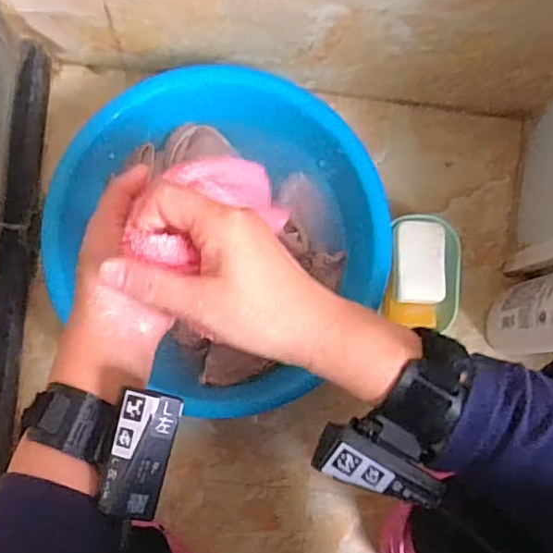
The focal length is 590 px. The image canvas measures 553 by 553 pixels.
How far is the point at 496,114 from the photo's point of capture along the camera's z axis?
2.736 ft

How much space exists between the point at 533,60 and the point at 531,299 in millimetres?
262

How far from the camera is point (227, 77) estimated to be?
716mm

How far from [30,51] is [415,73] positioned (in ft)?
1.504

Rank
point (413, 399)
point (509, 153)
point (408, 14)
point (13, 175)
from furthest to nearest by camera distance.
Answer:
1. point (509, 153)
2. point (13, 175)
3. point (408, 14)
4. point (413, 399)

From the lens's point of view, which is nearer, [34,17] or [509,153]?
[34,17]

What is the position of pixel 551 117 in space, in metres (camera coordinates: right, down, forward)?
(0.320, -0.175, 0.783)

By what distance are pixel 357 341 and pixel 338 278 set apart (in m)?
0.431

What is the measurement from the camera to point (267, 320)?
303 millimetres

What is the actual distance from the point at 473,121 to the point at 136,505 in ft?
2.331

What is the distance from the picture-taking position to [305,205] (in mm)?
749

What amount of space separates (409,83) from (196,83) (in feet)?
0.869

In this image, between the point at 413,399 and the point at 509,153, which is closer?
the point at 413,399

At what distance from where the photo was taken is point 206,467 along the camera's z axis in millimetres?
752

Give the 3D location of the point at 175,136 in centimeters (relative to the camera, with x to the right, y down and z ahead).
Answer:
(-12.6, -16.1, 74.6)

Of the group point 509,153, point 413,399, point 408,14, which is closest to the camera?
point 413,399

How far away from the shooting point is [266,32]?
713 millimetres

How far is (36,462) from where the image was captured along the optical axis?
297mm

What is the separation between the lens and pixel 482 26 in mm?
678

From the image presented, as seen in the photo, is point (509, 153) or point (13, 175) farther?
point (509, 153)

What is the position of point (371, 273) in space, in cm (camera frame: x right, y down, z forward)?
(10.4, 0.3, 69.4)

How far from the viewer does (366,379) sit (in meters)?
0.301

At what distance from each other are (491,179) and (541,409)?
600 mm
